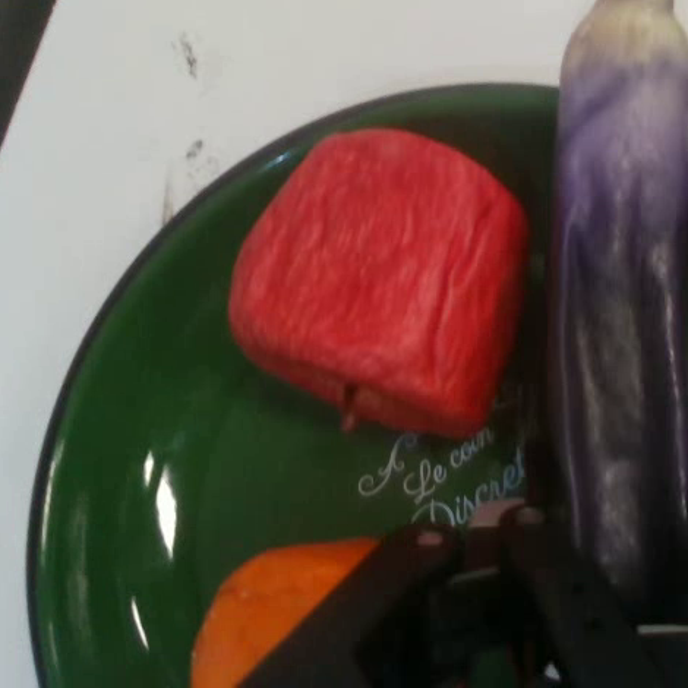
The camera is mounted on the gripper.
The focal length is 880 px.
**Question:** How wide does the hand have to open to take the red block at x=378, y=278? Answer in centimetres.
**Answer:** Around 6.8 centimetres

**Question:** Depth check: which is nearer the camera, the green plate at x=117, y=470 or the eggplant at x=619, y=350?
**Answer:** The eggplant

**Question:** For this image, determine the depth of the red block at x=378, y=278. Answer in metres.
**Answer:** Around 0.197 metres

